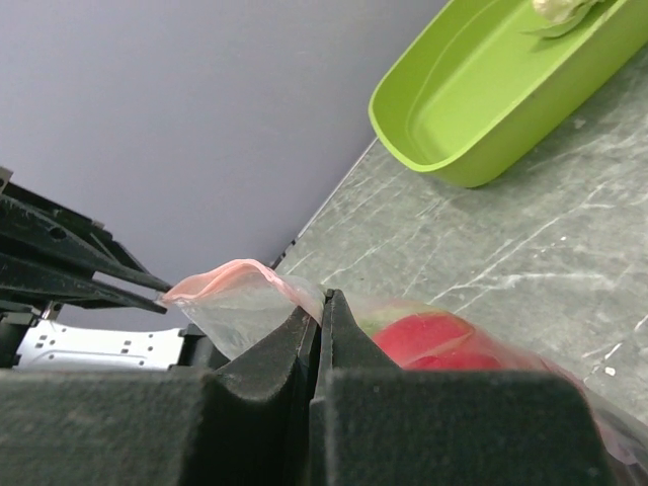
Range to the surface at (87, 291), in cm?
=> 29.2 centimeters.
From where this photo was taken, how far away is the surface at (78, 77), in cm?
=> 63.5 centimeters.
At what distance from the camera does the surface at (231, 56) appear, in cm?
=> 67.9 centimeters.
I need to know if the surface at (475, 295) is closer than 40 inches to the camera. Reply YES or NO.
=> YES.
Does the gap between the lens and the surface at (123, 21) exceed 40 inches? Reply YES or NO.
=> NO.
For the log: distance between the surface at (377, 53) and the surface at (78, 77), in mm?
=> 461 millimeters.
